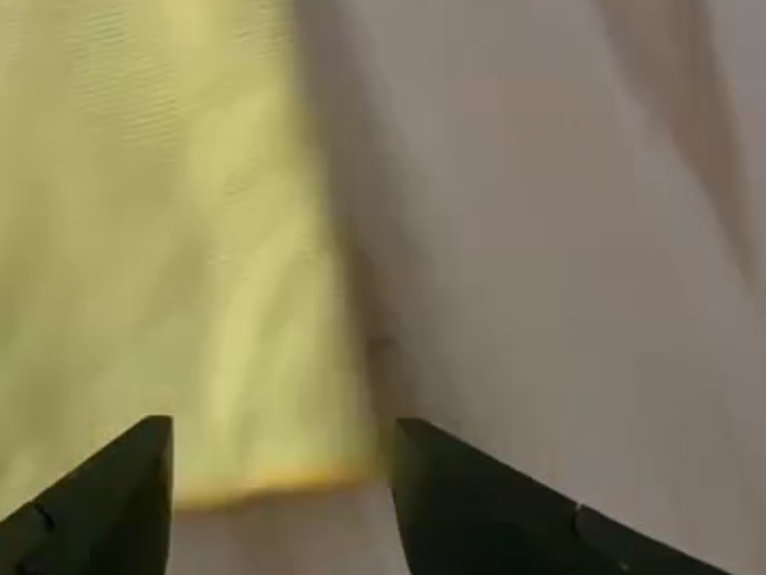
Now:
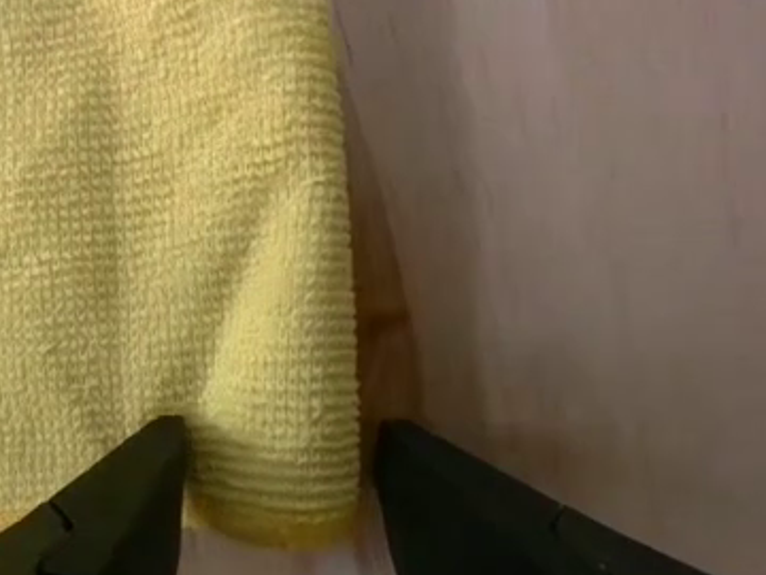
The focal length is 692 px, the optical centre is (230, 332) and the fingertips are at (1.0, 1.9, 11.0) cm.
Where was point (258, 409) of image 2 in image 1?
[291, 393]
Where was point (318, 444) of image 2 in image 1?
[332, 413]
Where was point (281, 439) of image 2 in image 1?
[307, 413]
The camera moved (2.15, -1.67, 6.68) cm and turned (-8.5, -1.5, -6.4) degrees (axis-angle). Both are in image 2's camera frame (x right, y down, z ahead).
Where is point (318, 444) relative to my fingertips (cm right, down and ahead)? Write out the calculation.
Same point in image 1: (332, 413)
Lens distortion: small
Without the rotation = (332, 413) rotated by (8.5, 1.5, 6.4) degrees = (346, 322)
Disparity in y = 322 - 444 = -122 px
Pixels from centre = 322 - 332 = -10 px
Depth = (focal length × move down - pixels from centre × move ahead) / disparity = (692 × (-1.67) - (-10) × 6.68) / (-122) = (-1155.64 - (-66.8)) / (-122) = -1088.84 / (-122) = 8.9 cm
Right of the camera = (x - centre x) × depth / focal length = (318 - 230) × 8.9 / 692 = 1.1 cm
Down from the camera = (y - centre y) × depth / focal length = (444 - 332) × 8.9 / 692 = 1.4 cm
From the fingertips = (right, down, depth) - fingertips = (1.1, 1.4, 8.9) - (1.0, 1.9, 11.0) = (0.1, -0.5, -2.1) cm
Between the fingers? maybe
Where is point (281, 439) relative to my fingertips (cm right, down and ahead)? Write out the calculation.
Same point in image 1: (307, 413)
Lens distortion: small
Without the rotation = (307, 413) rotated by (8.5, 1.5, 6.4) degrees = (321, 319)
Disparity in y = 319 - 439 = -120 px
Pixels from centre = 319 - 332 = -13 px
Depth = (focal length × move down - pixels from centre × move ahead) / disparity = (692 × (-1.67) - (-13) × 6.68) / (-120) = (-1155.64 - (-86.84)) / (-120) = -1068.8 / (-120) = 8.9 cm
Right of the camera = (x - centre x) × depth / focal length = (281 - 230) × 8.9 / 692 = 0.7 cm
Down from the camera = (y - centre y) × depth / focal length = (439 - 332) × 8.9 / 692 = 1.4 cm
From the fingertips = (right, down, depth) - fingertips = (0.7, 1.4, 8.9) - (1.0, 1.9, 11.0) = (-0.3, -0.5, -2.1) cm
Between the fingers? maybe
